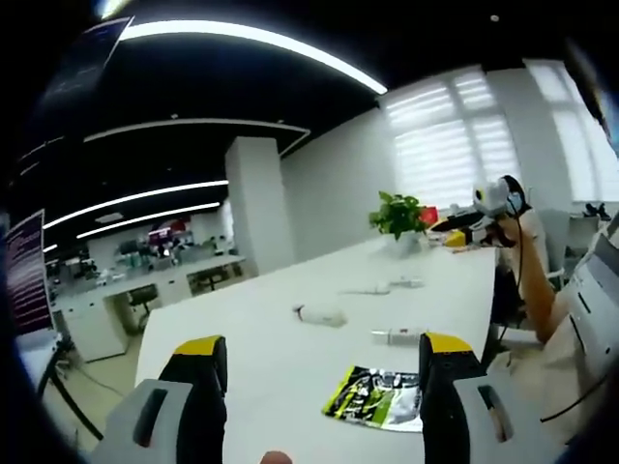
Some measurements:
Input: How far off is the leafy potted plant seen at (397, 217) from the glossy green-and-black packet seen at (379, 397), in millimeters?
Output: 998 millimeters
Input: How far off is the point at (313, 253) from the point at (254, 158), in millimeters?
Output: 1995 millimeters
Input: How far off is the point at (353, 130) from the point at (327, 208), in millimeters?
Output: 1350 millimeters
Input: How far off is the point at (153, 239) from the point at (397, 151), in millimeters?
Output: 5363 millimeters
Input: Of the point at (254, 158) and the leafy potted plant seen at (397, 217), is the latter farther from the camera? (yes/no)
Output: no
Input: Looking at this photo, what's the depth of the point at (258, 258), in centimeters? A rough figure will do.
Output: 273 centimeters
